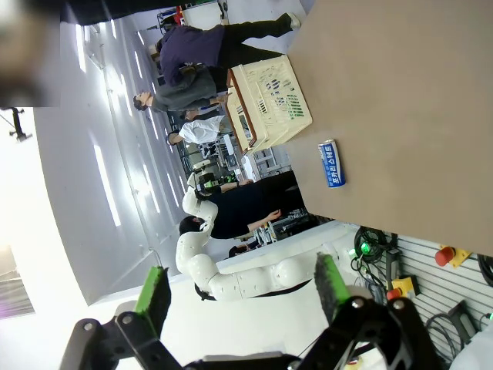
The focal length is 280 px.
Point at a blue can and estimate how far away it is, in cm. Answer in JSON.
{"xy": [334, 173], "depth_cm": 76.4}
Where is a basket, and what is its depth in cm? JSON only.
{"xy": [267, 105], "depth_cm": 84.6}
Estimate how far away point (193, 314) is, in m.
1.920
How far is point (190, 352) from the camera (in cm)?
190.8
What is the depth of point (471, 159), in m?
0.320
